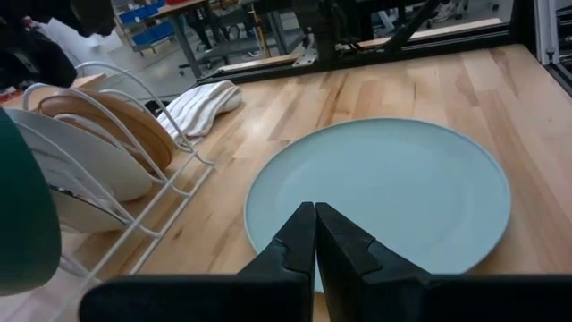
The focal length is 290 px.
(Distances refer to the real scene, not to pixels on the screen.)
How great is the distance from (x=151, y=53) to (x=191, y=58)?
2.908 meters

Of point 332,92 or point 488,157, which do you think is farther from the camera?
point 332,92

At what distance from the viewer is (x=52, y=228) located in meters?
0.225

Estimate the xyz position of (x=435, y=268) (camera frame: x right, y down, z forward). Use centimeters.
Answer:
(12.0, 8.6, 23.4)

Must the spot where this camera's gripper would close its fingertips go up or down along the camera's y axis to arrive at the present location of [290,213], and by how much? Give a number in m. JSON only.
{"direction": "down", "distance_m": 0.037}

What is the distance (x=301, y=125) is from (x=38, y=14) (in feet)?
1.139

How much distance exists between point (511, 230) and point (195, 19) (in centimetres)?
397.4

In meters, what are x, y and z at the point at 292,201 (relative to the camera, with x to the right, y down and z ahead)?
(0.005, 0.045, 0.344)

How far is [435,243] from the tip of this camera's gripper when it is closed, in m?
0.193

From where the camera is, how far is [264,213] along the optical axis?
34.0 cm

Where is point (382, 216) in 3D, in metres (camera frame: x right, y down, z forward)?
(0.095, 0.053, 0.291)

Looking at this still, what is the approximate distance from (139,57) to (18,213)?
6.347 meters

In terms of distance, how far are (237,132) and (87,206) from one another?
0.290 meters

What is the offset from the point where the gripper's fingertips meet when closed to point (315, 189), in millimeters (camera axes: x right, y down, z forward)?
(22, 12, 242)

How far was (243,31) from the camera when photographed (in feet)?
11.551

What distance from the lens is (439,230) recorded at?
0.262 metres

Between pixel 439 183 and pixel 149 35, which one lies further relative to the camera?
pixel 149 35

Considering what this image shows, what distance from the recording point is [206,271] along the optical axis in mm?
296

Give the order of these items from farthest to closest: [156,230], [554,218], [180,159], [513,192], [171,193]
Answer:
[180,159], [171,193], [156,230], [513,192], [554,218]

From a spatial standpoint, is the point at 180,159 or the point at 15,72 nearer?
the point at 15,72

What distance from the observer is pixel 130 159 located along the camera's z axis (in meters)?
0.357

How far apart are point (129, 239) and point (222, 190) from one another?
13.0 cm

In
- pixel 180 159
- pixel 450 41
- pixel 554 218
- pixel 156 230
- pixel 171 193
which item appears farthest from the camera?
pixel 450 41

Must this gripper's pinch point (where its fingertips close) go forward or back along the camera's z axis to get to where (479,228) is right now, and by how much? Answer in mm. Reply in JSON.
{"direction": "forward", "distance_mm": 139}

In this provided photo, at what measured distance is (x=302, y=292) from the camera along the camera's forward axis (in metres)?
0.035

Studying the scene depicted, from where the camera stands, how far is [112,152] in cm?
33.6

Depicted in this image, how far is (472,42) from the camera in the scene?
544mm
